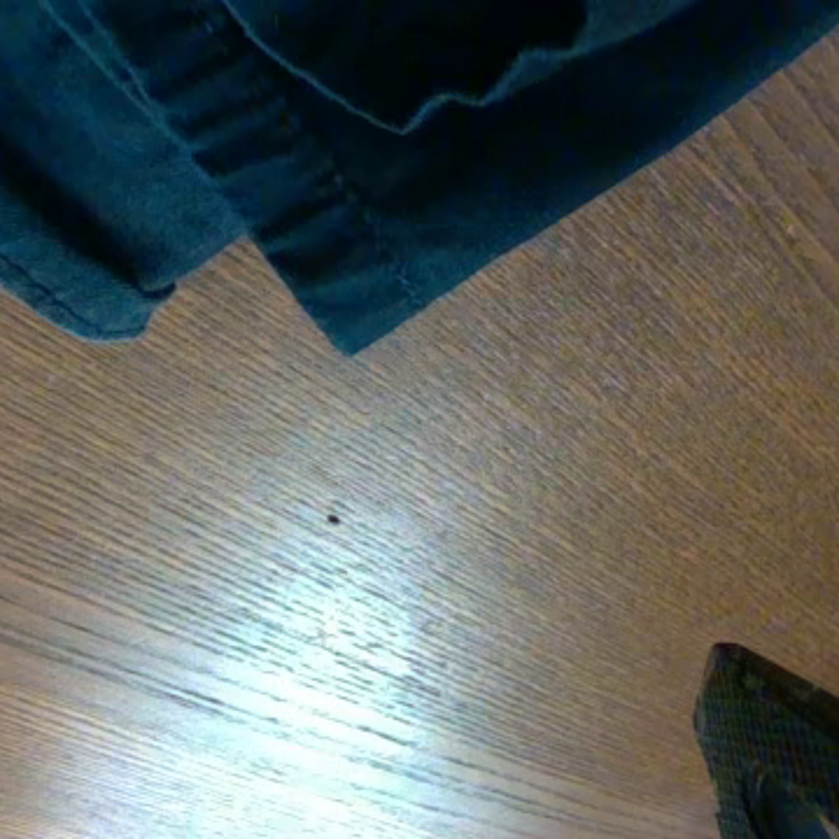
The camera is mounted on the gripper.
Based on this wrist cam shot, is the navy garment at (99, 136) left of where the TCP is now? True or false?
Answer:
True.
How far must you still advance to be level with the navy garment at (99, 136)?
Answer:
Roughly 2.4 centimetres.
